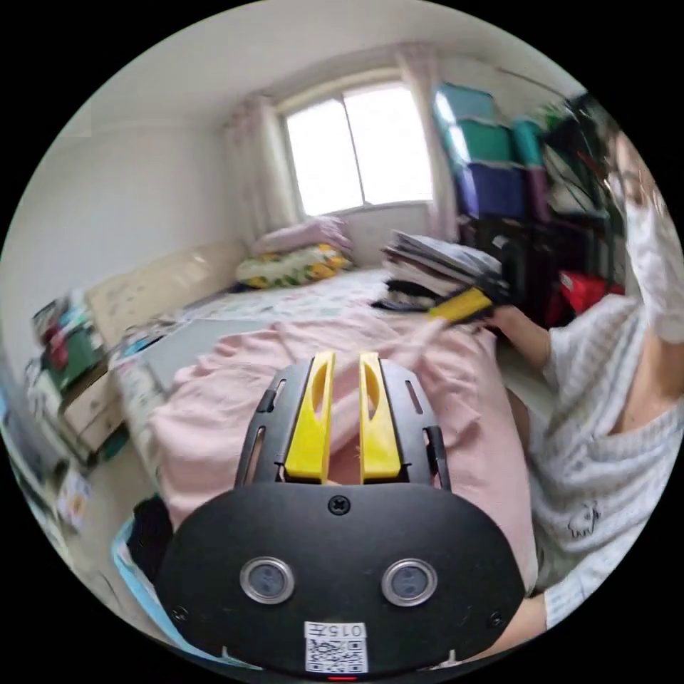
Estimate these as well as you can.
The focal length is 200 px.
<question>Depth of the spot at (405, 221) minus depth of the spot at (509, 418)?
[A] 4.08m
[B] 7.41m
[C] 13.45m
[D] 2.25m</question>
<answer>[D] 2.25m</answer>
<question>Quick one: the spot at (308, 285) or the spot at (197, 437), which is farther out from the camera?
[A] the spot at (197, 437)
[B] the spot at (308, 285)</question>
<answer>[B] the spot at (308, 285)</answer>
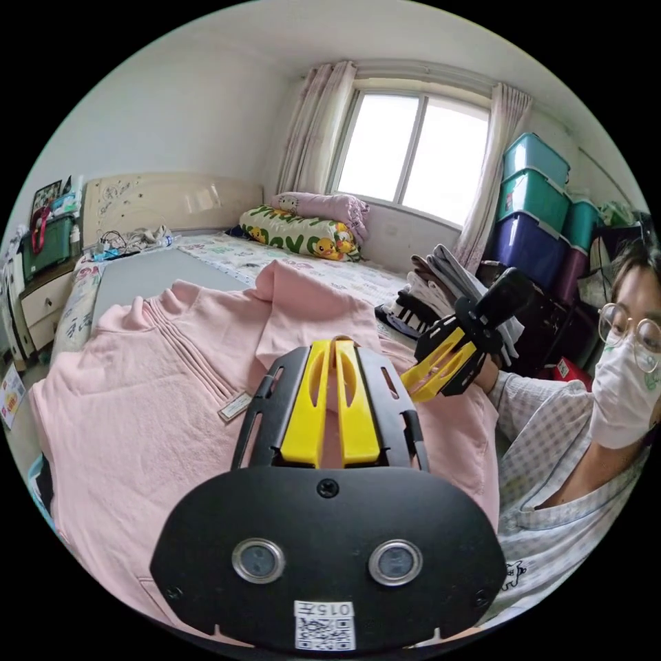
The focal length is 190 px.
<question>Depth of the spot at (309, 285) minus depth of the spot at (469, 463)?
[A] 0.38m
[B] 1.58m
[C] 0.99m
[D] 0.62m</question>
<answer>[A] 0.38m</answer>
